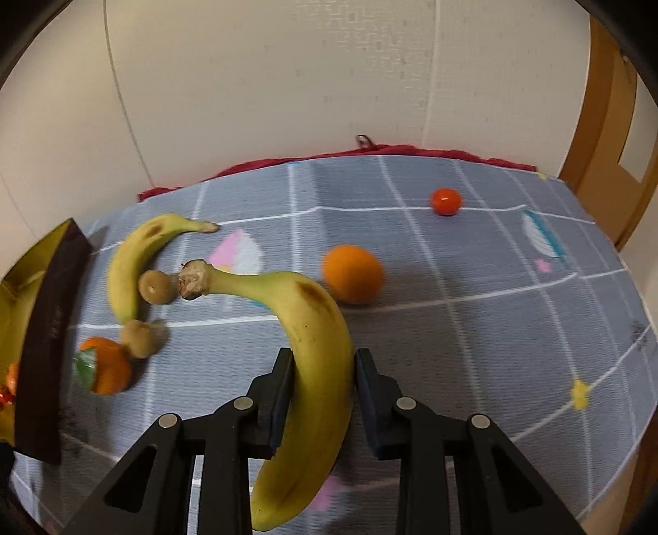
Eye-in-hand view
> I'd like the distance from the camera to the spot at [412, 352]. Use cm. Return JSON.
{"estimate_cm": 14.3}
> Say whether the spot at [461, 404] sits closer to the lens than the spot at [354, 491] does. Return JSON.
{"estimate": false}
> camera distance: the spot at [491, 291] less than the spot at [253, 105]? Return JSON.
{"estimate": true}
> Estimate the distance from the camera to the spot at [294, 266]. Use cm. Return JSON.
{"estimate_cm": 18.5}
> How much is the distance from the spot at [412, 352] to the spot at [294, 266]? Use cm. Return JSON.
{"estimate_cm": 10.2}
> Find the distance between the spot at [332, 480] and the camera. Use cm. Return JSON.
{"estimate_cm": 10.1}
